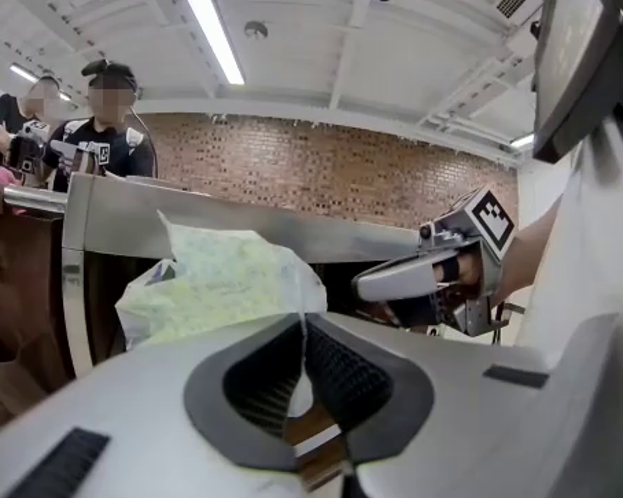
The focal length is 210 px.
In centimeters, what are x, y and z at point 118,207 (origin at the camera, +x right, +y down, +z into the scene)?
(-17.5, -3.1, 14.0)

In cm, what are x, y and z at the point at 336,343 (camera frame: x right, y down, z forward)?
(1.1, 4.1, 8.7)

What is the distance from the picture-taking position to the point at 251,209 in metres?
0.236

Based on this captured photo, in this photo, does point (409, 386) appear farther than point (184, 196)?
No

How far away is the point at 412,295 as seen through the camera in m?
0.187

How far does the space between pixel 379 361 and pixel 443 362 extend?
23 mm

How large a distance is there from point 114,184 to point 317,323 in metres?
0.205

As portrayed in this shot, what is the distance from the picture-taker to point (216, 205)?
20.5 cm

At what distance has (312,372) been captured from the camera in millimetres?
109

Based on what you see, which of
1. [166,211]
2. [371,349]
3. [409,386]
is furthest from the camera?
[166,211]

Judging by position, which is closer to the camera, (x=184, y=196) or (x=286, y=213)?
(x=184, y=196)

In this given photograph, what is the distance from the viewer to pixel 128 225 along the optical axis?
0.149m

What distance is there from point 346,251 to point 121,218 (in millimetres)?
333

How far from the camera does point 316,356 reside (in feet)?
0.337

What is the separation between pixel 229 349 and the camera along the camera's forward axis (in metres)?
0.072

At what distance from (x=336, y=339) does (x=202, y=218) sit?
18.1 centimetres

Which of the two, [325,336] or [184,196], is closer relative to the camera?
[325,336]

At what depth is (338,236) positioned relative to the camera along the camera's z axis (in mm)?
352

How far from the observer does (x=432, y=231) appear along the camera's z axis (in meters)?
0.231

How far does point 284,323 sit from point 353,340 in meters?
0.035

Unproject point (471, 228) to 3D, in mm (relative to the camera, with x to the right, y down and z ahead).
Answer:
(157, -15, 180)

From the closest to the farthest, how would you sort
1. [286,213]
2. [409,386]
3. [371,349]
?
1. [409,386]
2. [371,349]
3. [286,213]

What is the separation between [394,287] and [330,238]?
0.545 feet
